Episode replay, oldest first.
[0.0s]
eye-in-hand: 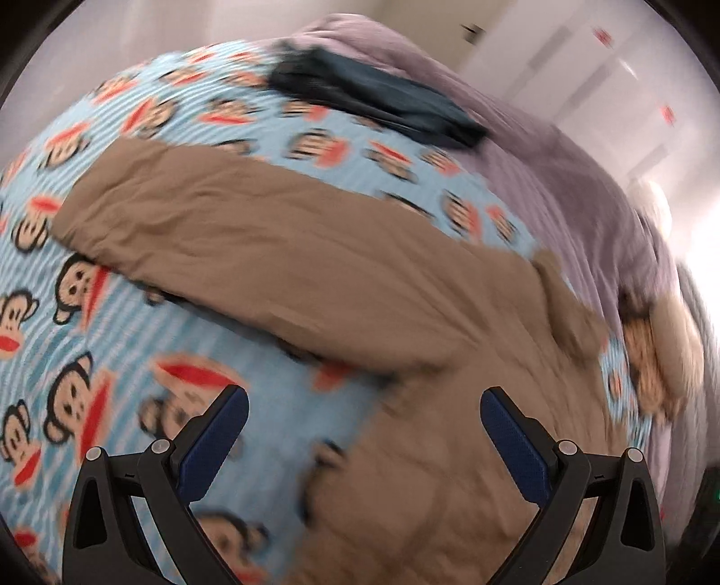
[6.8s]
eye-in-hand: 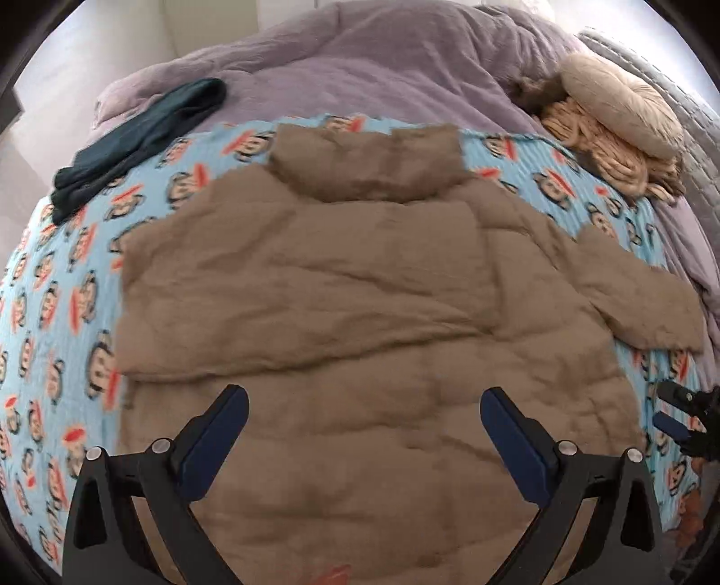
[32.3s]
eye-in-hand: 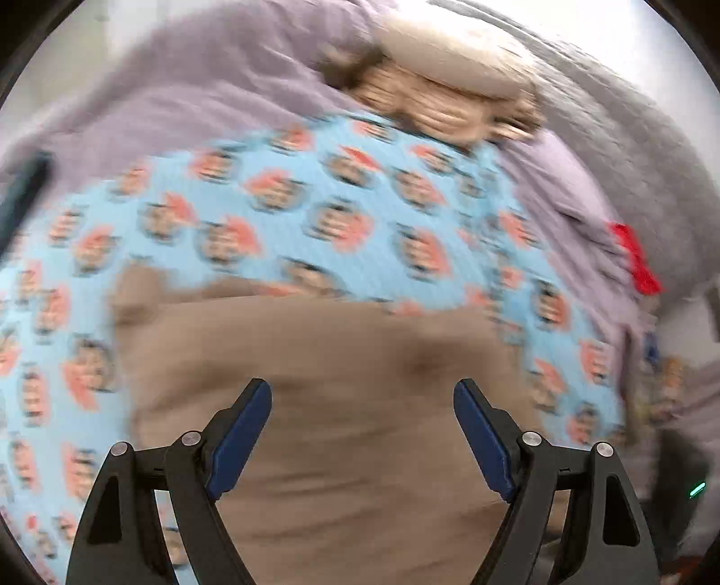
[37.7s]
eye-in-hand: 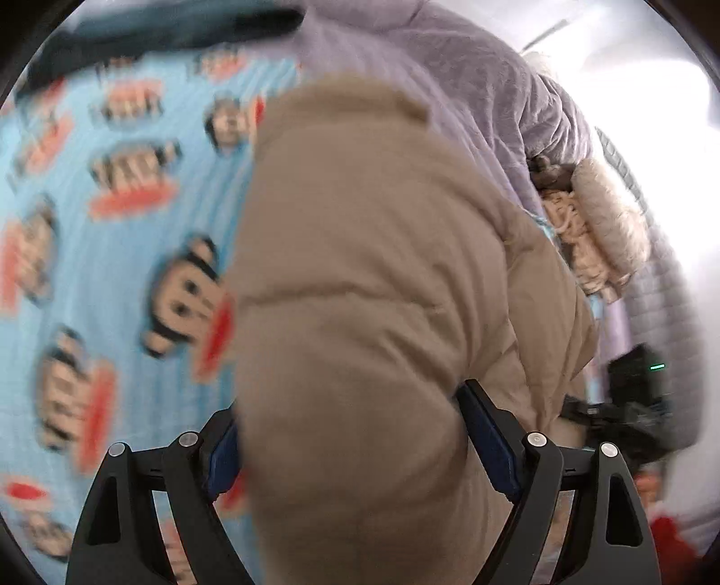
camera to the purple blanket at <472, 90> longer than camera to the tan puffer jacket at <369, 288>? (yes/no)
Yes

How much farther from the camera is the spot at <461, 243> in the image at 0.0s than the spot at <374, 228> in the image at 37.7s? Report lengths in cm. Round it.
14

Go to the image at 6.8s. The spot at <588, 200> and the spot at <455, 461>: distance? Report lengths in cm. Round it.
47

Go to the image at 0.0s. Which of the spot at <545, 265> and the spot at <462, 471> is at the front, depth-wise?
spot at <462, 471>

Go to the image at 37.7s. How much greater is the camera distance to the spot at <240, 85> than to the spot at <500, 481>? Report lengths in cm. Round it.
15

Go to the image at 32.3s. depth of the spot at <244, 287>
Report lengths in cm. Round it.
29

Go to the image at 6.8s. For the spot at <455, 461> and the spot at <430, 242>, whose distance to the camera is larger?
spot at <430, 242>

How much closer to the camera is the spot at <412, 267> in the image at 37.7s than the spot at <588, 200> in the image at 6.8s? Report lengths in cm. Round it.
23

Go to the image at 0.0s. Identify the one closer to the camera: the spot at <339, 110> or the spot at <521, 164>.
spot at <339, 110>

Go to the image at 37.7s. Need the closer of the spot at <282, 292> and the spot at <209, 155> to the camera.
spot at <282, 292>

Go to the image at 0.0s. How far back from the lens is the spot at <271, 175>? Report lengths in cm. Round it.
20

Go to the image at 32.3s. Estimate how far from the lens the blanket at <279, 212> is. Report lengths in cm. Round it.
35

